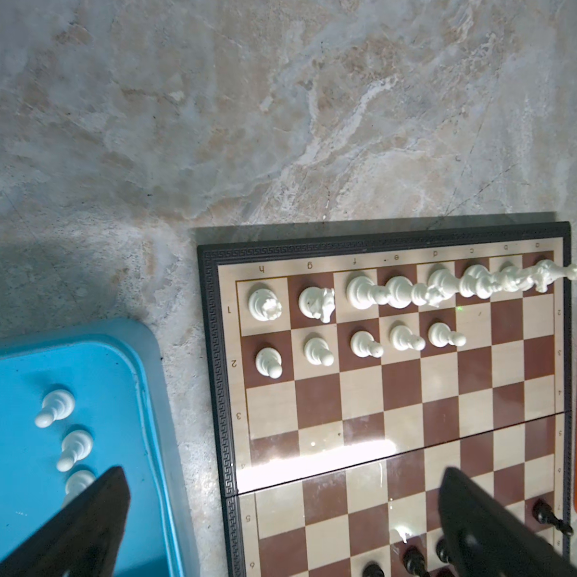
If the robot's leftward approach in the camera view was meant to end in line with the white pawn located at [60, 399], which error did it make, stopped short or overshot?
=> Stopped short.
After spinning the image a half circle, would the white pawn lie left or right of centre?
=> Right.
